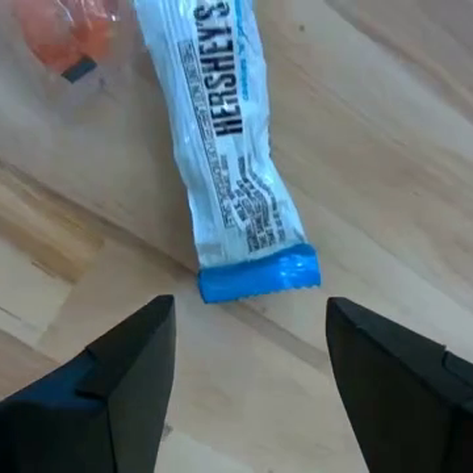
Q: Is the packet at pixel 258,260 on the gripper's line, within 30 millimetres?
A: yes
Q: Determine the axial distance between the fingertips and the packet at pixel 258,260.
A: For the fingertips to be even with the packet at pixel 258,260, the arm must advance 8 millimetres.
